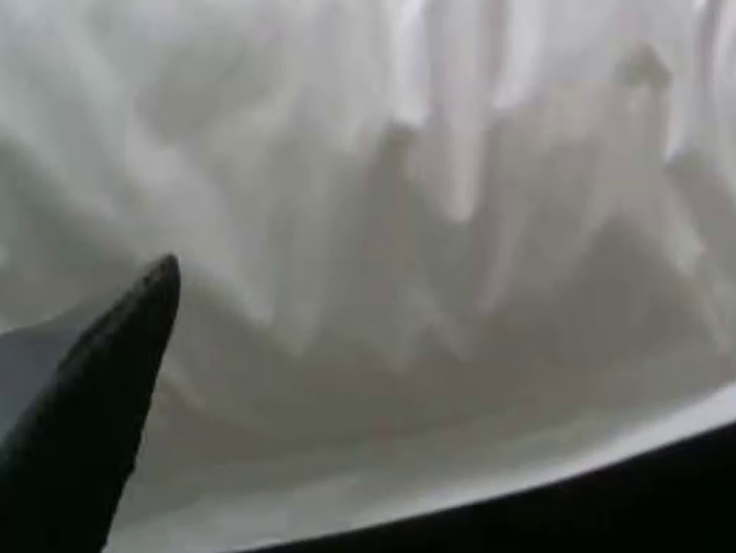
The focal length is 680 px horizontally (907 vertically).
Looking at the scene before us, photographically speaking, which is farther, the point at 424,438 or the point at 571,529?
the point at 571,529

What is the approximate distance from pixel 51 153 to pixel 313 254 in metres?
0.13

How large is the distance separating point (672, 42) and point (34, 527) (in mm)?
358

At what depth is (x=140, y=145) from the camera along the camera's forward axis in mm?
341

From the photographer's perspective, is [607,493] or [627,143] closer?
[627,143]

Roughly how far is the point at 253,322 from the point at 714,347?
24.6cm

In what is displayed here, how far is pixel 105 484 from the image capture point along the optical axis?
3.91 inches

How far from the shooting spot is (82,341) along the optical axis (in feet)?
0.31

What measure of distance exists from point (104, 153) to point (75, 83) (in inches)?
1.12

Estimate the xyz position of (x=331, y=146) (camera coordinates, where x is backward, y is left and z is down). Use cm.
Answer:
(-33.7, 1.7, -4.8)

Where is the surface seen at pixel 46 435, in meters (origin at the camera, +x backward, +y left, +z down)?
(-0.086, 0.039, 0.015)

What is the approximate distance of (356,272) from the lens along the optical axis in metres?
0.34

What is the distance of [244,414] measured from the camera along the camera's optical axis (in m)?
0.37

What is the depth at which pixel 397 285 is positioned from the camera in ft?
1.14

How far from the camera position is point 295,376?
0.36 m

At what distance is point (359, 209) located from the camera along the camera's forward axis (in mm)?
339

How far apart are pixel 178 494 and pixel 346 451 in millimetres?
96

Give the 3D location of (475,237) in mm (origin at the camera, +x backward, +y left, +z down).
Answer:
(-341, -55, -15)

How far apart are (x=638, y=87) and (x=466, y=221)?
0.352 feet

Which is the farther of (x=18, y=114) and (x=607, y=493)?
(x=607, y=493)

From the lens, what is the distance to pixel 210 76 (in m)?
0.34
